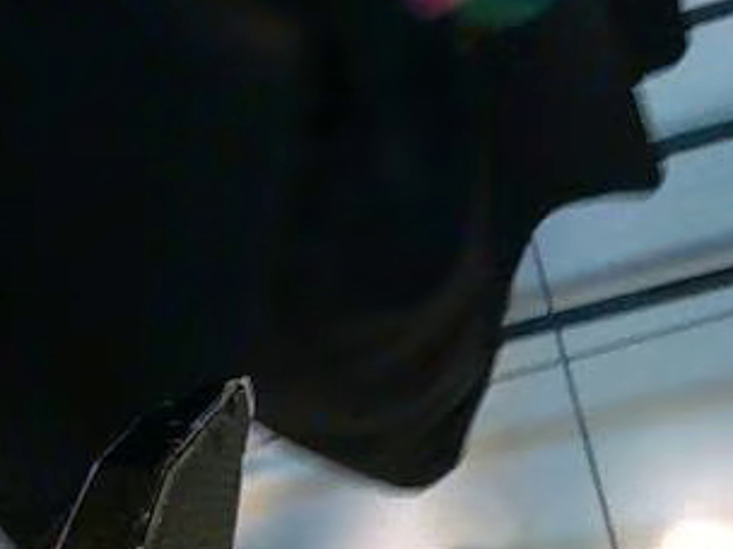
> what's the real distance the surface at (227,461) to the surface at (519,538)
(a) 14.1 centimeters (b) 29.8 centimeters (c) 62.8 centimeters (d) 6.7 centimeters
(c) 62.8 centimeters
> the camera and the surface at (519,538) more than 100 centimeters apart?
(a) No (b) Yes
(a) No
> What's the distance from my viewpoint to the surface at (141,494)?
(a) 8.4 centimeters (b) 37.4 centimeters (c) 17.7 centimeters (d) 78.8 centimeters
(a) 8.4 centimeters
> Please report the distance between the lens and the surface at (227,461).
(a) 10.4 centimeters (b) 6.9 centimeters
(a) 10.4 centimeters
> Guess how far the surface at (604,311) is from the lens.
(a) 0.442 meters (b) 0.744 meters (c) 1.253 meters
(b) 0.744 meters
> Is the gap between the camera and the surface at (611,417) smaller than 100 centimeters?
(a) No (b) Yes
(b) Yes
